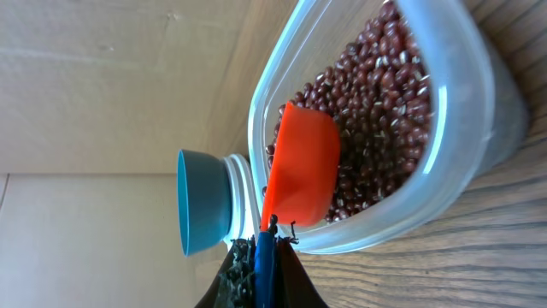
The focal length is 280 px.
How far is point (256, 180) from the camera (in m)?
0.207
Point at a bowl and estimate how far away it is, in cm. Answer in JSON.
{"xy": [479, 120], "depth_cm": 7.2}
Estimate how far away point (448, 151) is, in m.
0.073
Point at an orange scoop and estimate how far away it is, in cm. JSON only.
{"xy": [304, 167], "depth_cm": 12.2}
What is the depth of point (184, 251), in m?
0.433
